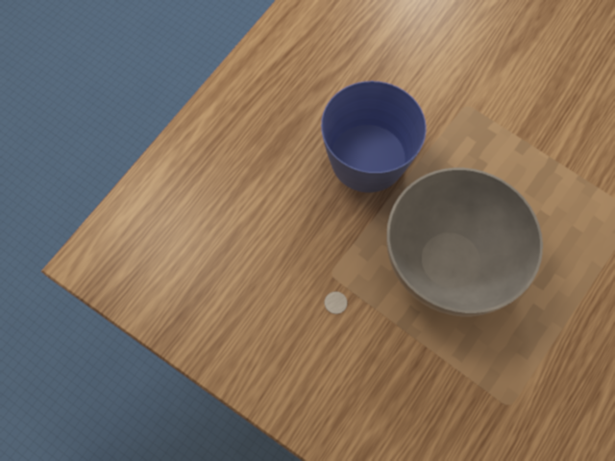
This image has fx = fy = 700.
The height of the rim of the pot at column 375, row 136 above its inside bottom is 7.5 cm.
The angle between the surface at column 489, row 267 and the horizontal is 36 deg.
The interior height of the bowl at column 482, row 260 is 7.3 cm.
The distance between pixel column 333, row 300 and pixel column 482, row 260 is 17.3 cm.
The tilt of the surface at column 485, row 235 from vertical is 51 deg.
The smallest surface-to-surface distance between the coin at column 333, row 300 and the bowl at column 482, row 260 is 6.6 cm.
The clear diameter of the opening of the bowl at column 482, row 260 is 15.4 cm.
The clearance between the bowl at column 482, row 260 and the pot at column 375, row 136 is 2.0 cm.
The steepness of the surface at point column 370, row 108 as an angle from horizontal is 80 deg.
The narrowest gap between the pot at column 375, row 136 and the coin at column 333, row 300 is 12.3 cm.
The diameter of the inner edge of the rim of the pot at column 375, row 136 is 11.2 cm.
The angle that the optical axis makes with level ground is 69 deg.
